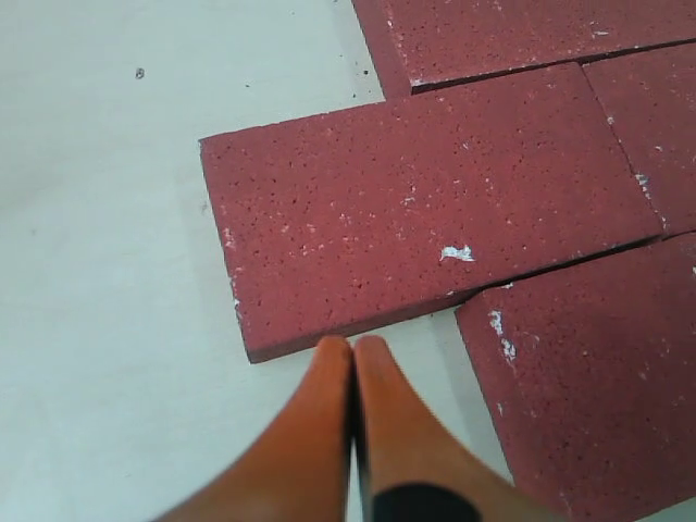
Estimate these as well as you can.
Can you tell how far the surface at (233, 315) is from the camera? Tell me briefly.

Relative to the camera, the surface at (233, 315) sits at a depth of 12.1in.

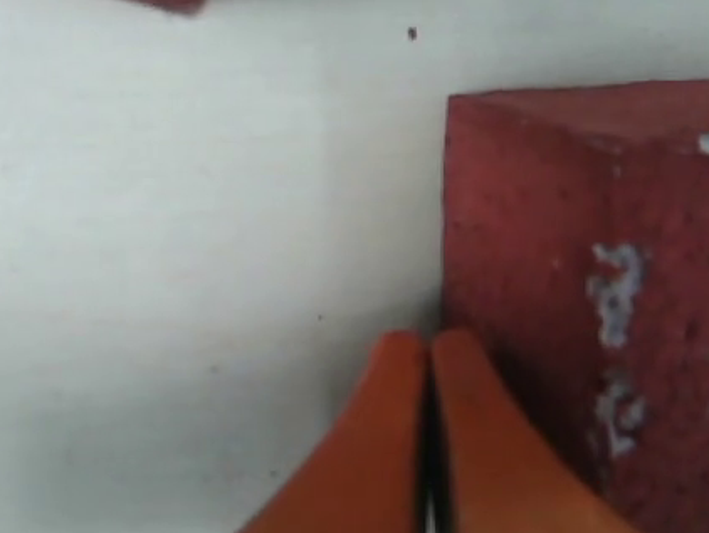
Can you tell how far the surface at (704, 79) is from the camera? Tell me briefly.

Relative to the camera, the surface at (704, 79) sits at a depth of 5.6in.

